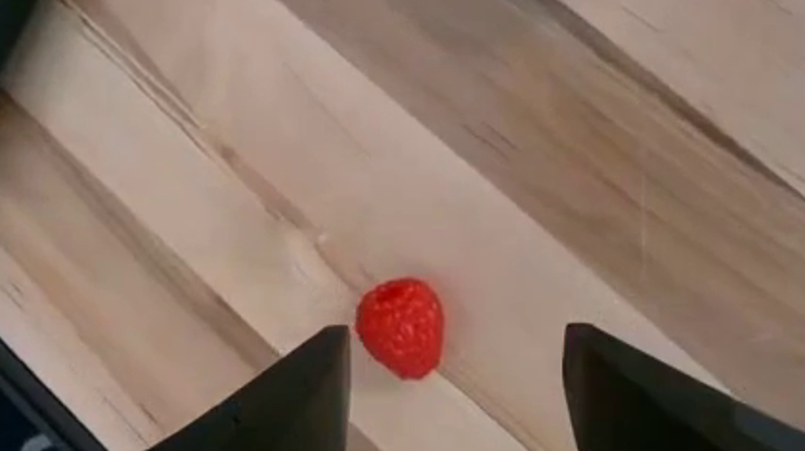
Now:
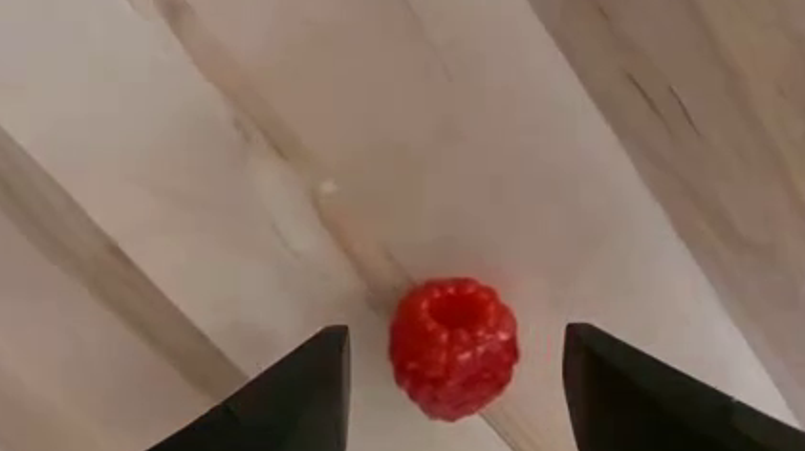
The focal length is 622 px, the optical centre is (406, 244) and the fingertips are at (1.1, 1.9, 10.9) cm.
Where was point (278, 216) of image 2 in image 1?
[300, 263]
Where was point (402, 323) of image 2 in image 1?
[362, 310]
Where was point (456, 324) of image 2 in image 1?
[390, 301]
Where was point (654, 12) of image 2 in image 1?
[468, 88]
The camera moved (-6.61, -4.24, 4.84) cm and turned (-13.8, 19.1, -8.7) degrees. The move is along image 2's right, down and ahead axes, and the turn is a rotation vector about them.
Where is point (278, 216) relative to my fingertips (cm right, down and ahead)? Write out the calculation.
Same point in image 1: (300, 263)
Lens distortion: small
With the camera's turn undone = (300, 263) rotated by (13.8, -19.1, 8.7) degrees = (68, 66)
Shift in x = 68 - 278 = -210 px
Pixels from centre = 68 - 406 = -338 px
Depth = (focal length × move right - pixels from centre × move ahead) / shift = (622 × (-6.61) - (-338) × 4.84) / (-210) = (-4111.42 - (-1635.92)) / (-210) = -2475.5 / (-210) = 11.8 cm
Right of the camera = (x - centre x) × depth / focal length = (278 - 406) × 11.8 / 622 = -2.4 cm
Down from the camera = (y - centre y) × depth / focal length = (216 - 244) × 11.8 / 622 = -0.5 cm
From the fingertips = (right, down, depth) - fingertips = (-2.4, -0.5, 11.8) - (1.1, 1.9, 10.9) = (-3.5, -2.4, 0.9) cm
Would closing now pinch that exact spot? no
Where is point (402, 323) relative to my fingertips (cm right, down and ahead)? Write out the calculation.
Same point in image 1: (362, 310)
Lens distortion: small
With the camera's turn undone = (362, 310) rotated by (13.8, -19.1, 8.7) degrees = (140, 133)
Shift in x = 140 - 402 = -262 px
Pixels from centre = 140 - 406 = -266 px
Depth = (focal length × move right - pixels from centre × move ahead) / shift = (622 × (-6.61) - (-266) × 4.84) / (-262) = (-4111.42 - (-1287.44)) / (-262) = -2823.98 / (-262) = 10.8 cm
Right of the camera = (x - centre x) × depth / focal length = (402 - 406) × 10.8 / 622 = -0.1 cm
Down from the camera = (y - centre y) × depth / focal length = (323 - 244) × 10.8 / 622 = 1.4 cm
From the fingertips = (right, down, depth) - fingertips = (-0.1, 1.4, 10.8) - (1.1, 1.9, 10.9) = (-1.2, -0.5, -0.1) cm
Would closing now pinch that exact spot? yes
